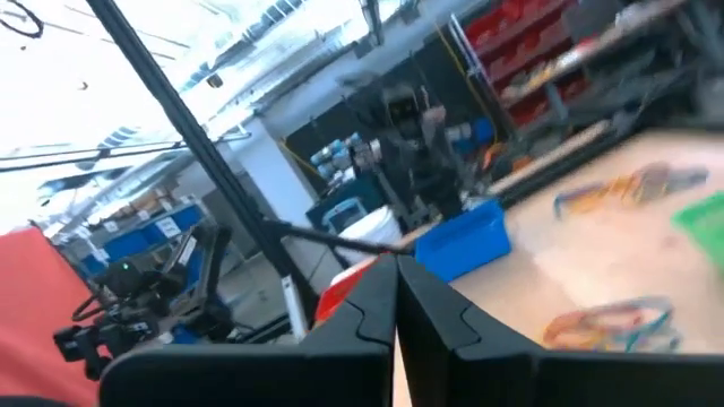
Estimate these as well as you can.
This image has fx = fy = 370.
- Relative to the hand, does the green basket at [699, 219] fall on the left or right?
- Right
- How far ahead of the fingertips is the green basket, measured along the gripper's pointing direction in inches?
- 7.9 inches
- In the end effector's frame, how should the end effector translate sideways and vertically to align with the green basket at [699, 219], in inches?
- Right by 11.2 inches / down by 2.7 inches
